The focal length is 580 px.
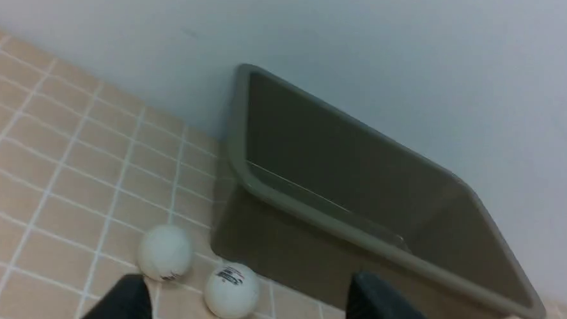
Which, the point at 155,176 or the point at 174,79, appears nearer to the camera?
the point at 155,176

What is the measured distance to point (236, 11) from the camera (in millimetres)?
540

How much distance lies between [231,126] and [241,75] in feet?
0.337

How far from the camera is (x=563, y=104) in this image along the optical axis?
61.0 cm

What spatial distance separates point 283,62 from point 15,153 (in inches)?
10.46

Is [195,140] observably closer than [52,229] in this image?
No

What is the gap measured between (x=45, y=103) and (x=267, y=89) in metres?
0.205

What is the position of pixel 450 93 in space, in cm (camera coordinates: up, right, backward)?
(6.6, 16.6, -59.6)

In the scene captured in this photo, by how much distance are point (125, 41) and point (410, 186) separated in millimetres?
332

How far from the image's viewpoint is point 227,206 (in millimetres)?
434

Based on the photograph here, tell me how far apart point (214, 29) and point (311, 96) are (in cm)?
11.7

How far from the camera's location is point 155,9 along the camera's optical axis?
539 mm

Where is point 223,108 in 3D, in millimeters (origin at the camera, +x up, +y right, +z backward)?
(53, -62, -597)

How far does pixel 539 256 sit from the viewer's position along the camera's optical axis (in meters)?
0.726

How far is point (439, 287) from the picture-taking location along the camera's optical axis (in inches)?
17.66

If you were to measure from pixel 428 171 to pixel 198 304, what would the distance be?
1.034 feet

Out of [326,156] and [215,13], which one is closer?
[215,13]

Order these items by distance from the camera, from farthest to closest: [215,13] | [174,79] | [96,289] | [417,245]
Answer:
[417,245]
[174,79]
[215,13]
[96,289]

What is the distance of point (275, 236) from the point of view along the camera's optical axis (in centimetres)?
43.3

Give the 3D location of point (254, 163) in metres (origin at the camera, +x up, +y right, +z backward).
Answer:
(-0.004, -0.031, -0.603)

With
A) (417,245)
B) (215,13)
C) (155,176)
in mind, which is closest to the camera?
(155,176)

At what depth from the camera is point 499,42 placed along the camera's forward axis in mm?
568

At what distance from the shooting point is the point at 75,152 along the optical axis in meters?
0.467
